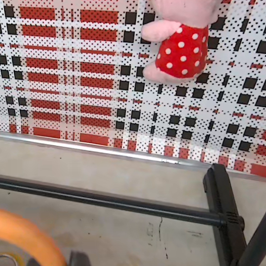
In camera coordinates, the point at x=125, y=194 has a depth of 61.1 cm.
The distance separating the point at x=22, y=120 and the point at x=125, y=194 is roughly 29.6 cm.
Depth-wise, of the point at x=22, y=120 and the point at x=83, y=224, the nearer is the point at x=83, y=224.
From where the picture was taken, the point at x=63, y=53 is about 58.9 cm away.
